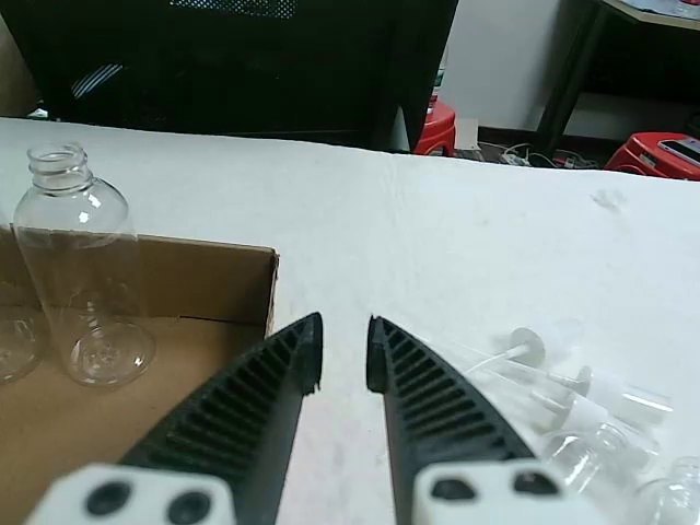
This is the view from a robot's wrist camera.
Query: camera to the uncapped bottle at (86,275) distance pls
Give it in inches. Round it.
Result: Approx. 9 inches
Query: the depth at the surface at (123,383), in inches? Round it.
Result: Approx. 11 inches
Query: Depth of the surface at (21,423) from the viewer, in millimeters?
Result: Approx. 253 millimeters
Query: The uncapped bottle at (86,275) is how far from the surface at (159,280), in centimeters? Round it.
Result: Approx. 7 centimeters
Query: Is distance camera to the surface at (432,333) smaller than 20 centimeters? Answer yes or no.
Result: No
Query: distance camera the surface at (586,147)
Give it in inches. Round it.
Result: Approx. 72 inches
